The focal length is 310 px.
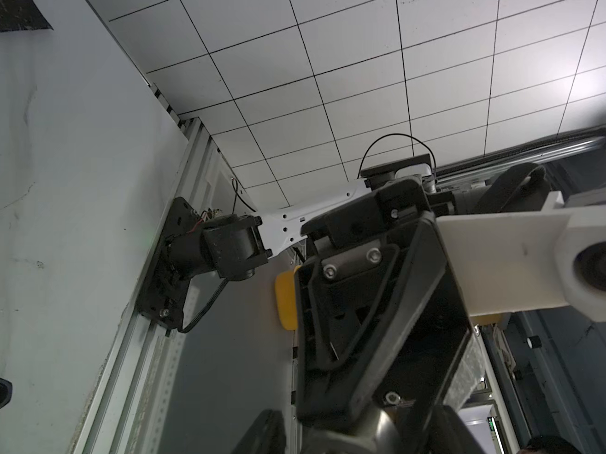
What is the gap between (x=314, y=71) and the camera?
604 mm

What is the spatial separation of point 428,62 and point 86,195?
1.913 feet

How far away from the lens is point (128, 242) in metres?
0.44

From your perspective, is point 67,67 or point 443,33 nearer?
point 67,67

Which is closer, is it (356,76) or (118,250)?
(118,250)

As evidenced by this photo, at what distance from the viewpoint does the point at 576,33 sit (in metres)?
0.52

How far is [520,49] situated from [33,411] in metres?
0.84

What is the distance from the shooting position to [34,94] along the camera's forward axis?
37.9 cm

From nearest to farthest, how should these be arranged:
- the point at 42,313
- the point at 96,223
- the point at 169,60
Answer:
the point at 42,313 → the point at 96,223 → the point at 169,60

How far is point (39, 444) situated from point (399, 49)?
0.69m

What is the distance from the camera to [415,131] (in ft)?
2.24

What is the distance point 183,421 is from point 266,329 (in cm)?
31.6

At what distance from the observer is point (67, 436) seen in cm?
32.4

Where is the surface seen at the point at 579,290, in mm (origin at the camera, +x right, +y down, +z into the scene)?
(103, 22, 101)

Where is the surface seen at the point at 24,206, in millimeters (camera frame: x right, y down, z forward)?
(-261, -17, 342)

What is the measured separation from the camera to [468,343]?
0.399 feet

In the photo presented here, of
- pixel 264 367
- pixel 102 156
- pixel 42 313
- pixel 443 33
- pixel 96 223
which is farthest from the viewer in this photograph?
pixel 264 367

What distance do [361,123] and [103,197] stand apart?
18.97 inches

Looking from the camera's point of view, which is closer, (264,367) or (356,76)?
(356,76)

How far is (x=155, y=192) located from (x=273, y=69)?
0.971 feet

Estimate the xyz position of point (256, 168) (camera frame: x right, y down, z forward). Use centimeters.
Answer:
(-10.1, -12.6, 76.2)

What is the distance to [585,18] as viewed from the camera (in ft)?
1.67

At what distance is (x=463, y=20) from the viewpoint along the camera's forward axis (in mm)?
529
